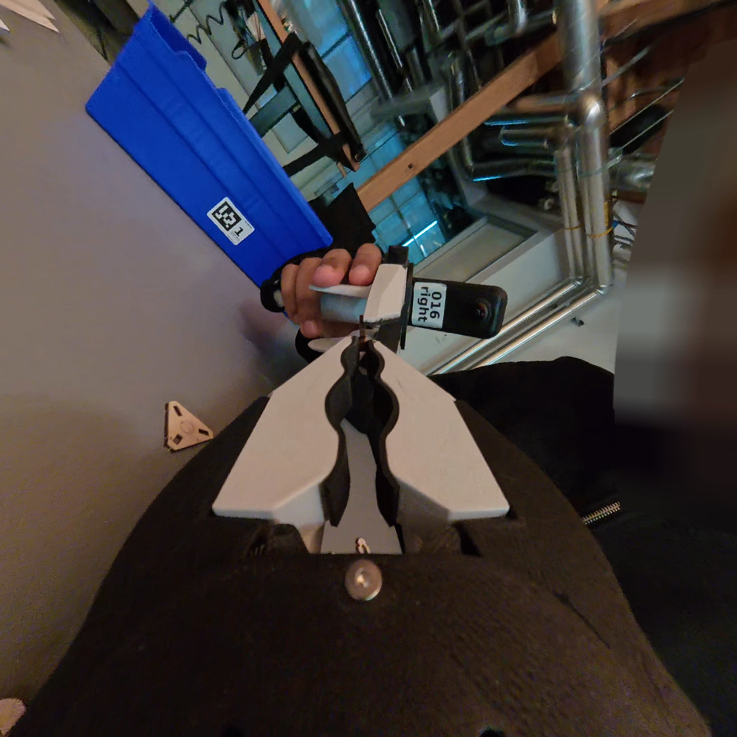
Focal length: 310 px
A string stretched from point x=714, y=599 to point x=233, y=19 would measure 2077 millimetres.
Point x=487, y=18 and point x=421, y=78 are 1434 millimetres apart.
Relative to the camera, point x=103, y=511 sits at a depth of 112 millimetres.
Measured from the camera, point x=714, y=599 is 221 millimetres away.
